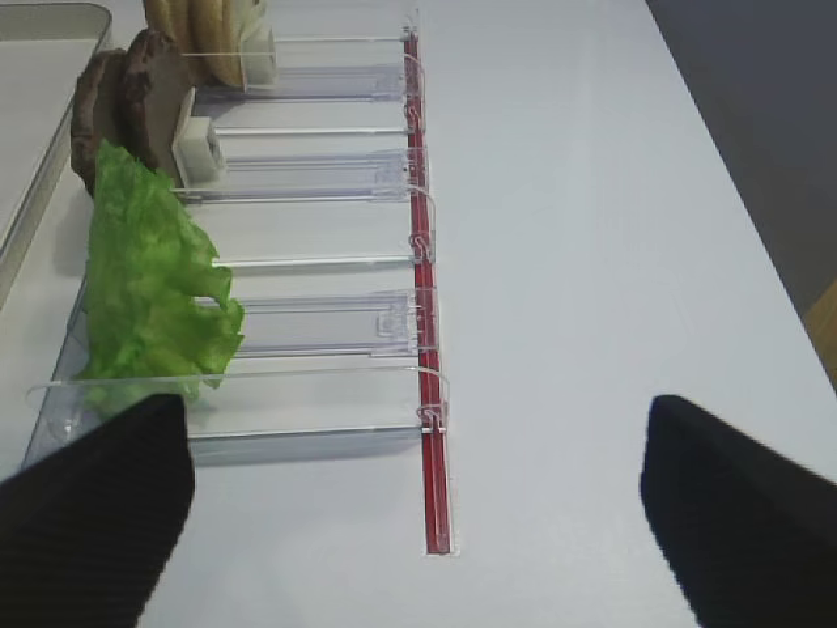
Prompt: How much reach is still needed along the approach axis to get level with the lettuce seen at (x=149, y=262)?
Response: 16.0cm

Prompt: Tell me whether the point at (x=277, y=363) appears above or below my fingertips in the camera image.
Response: above

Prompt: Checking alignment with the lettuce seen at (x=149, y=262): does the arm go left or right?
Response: left

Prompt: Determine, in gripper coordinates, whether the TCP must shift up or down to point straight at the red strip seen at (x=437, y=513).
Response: down

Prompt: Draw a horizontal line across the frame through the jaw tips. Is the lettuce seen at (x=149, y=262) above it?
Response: yes

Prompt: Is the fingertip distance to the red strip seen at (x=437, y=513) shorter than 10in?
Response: yes

